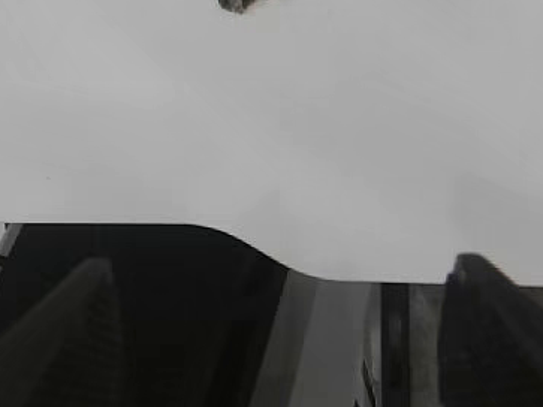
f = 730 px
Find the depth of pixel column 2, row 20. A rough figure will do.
About 29 cm
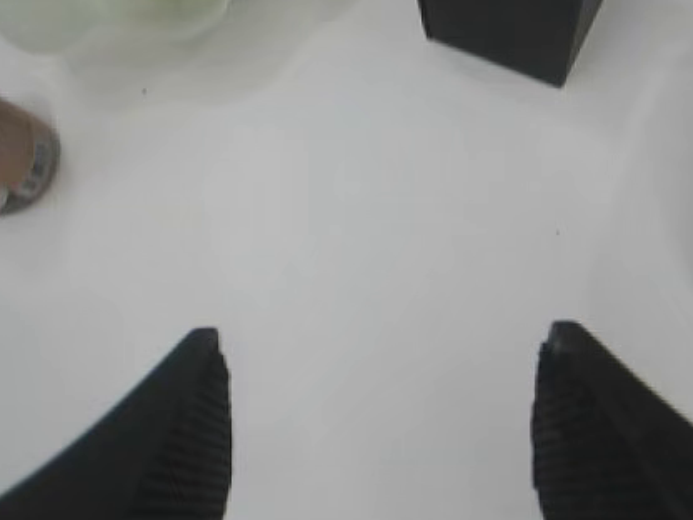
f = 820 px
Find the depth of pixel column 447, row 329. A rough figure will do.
About 37 cm
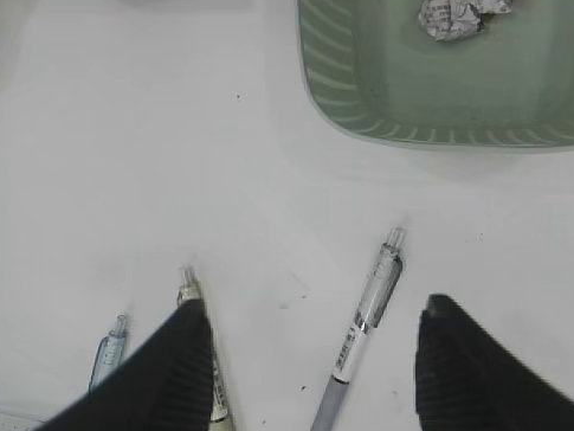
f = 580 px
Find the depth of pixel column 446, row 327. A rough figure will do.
About 10 cm
